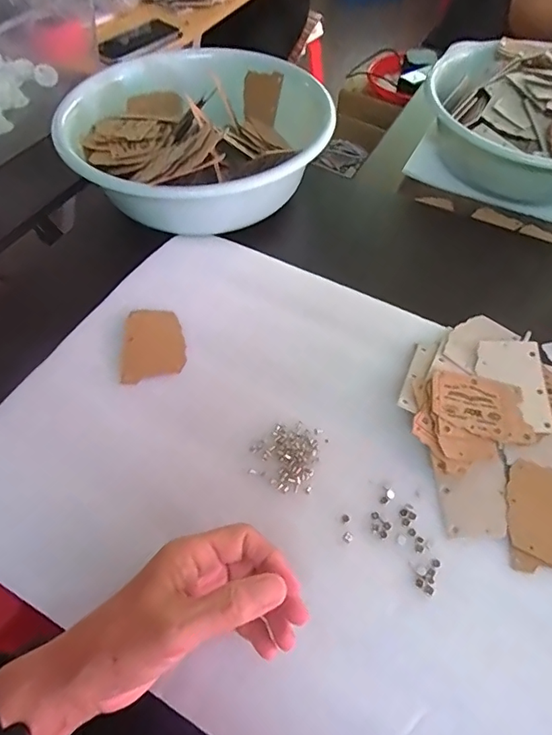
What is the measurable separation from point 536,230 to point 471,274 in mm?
97

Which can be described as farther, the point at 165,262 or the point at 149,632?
the point at 165,262

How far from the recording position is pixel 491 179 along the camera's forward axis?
633 millimetres

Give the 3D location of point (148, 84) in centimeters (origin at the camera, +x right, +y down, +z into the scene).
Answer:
(-16.5, -36.7, 63.2)

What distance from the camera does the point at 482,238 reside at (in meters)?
0.663

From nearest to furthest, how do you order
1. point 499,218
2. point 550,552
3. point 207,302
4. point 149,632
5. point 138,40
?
1. point 149,632
2. point 550,552
3. point 207,302
4. point 499,218
5. point 138,40

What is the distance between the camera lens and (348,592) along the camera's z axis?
350 mm

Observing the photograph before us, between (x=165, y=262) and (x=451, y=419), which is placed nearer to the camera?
(x=451, y=419)

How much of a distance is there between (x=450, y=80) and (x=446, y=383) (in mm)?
512

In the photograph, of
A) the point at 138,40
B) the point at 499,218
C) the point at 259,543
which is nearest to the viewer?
the point at 259,543

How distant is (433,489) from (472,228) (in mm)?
424

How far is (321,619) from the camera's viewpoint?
13.48 inches

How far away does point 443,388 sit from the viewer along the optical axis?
0.411 meters

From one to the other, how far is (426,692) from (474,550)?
0.321 ft

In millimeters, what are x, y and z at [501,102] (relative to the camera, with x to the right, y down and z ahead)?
(296, -348, 632)

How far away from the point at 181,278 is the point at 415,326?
24.0 cm

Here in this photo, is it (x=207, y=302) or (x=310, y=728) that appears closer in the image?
(x=310, y=728)

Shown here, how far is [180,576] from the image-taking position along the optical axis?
0.293 metres

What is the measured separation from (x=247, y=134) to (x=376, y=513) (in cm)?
45.9

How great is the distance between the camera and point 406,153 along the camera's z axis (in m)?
0.737

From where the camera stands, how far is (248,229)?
0.583m

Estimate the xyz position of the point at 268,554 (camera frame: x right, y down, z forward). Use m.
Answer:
(-0.004, 0.114, 0.309)

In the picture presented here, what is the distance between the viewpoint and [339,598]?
0.348 m
